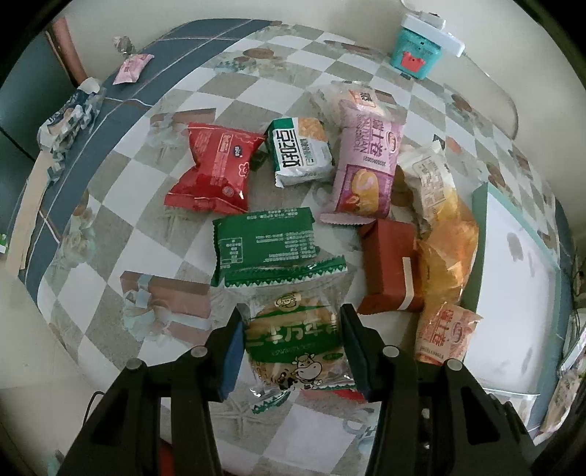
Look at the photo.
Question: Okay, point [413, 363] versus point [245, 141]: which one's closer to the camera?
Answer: Point [413, 363] is nearer.

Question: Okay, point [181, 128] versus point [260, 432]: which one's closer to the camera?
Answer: Point [260, 432] is nearer.

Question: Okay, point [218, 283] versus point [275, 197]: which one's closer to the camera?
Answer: Point [218, 283] is nearer.

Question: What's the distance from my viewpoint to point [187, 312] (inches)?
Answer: It's 6.3 in away.

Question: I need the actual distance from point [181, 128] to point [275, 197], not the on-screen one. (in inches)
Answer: They're about 5.8 in apart.

